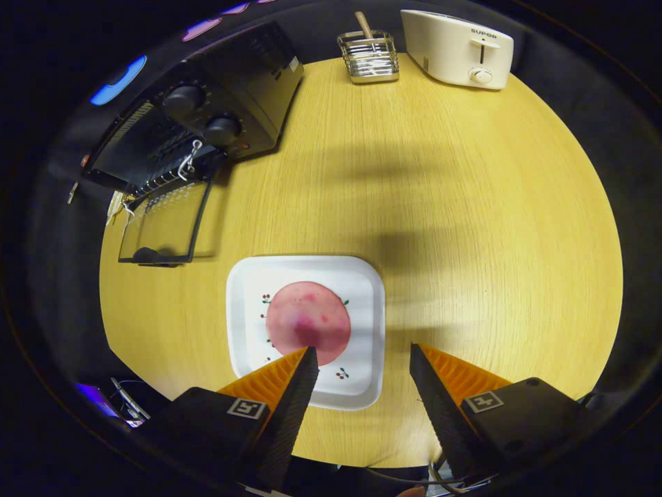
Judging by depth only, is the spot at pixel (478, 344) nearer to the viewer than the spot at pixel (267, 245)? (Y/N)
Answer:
Y
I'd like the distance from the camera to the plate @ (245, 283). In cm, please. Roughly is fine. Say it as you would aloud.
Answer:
twenty-two centimetres
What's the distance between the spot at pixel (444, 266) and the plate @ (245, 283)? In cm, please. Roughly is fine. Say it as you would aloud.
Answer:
nineteen centimetres
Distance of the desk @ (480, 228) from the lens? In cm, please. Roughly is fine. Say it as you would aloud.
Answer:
sixteen centimetres
